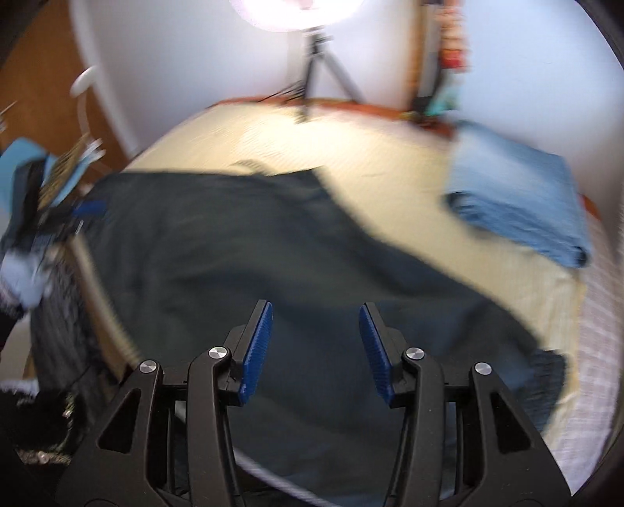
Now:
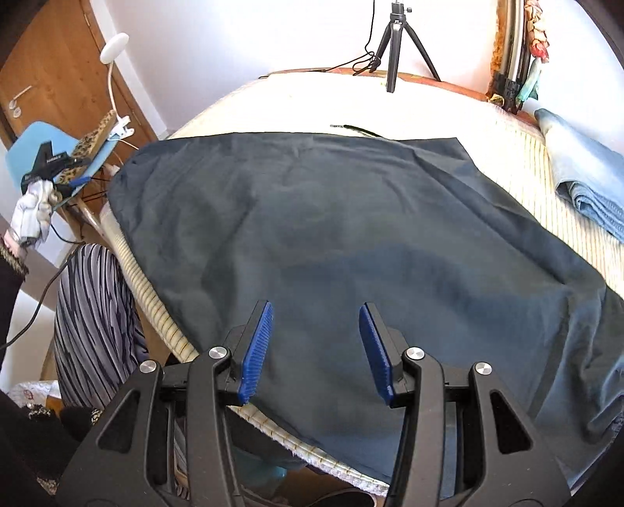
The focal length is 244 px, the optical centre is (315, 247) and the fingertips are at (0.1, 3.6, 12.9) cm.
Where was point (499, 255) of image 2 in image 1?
[324, 269]
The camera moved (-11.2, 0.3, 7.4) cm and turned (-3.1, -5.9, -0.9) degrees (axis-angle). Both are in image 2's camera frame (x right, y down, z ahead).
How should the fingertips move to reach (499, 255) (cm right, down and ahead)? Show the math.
Match in image 1: (324, 269)
Lens distortion: too large to triangulate
Depth ~ 15.2 cm
Right of the camera ~ 14.5 cm
Down from the camera ~ 0.6 cm
Offset = (right, down, depth) - fingertips = (14.5, 0.6, 15.2) - (0.1, 3.6, 12.9) = (14.4, -3.0, 2.3) cm
Would the fingertips close on that exact spot? no
